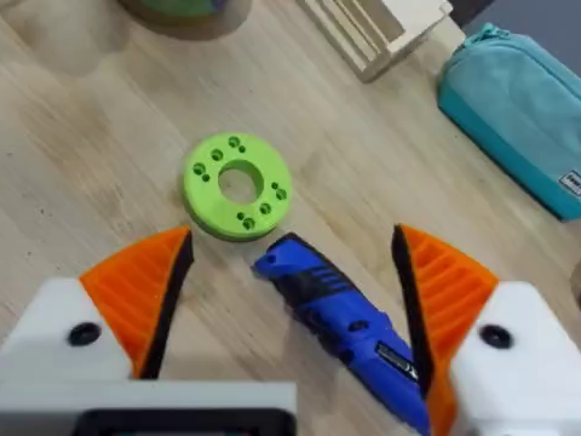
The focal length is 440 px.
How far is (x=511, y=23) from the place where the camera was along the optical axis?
1293 mm

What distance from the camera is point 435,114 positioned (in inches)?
18.90

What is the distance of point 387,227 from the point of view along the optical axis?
42.0cm

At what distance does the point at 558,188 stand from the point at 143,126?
1.406ft

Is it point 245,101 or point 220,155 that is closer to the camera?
point 220,155

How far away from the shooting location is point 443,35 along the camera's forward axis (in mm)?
517

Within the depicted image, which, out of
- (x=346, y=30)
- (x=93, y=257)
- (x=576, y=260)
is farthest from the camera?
(x=576, y=260)

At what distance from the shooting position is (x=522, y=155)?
0.47 m

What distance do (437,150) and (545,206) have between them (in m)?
0.15

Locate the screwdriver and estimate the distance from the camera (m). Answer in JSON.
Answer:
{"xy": [343, 311], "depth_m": 0.334}

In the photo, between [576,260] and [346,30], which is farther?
[576,260]

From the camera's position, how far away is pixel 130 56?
1.198 feet

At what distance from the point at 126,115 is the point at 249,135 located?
10.0cm

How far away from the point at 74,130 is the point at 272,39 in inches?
8.01

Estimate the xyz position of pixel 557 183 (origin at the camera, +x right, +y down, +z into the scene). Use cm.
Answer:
(28.5, -3.7, 47.8)

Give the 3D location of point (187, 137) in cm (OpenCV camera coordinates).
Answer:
(-8.6, -6.7, 36.6)

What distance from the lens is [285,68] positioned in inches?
16.59

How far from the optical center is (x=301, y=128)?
411 mm
